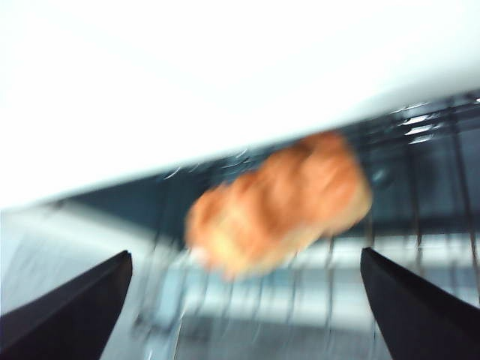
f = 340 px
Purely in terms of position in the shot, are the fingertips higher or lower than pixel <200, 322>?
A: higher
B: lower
A: higher
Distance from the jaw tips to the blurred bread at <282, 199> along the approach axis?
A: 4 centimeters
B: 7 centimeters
A: 4 centimeters
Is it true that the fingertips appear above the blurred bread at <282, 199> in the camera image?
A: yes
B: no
B: no
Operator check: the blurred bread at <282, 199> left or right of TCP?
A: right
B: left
A: right
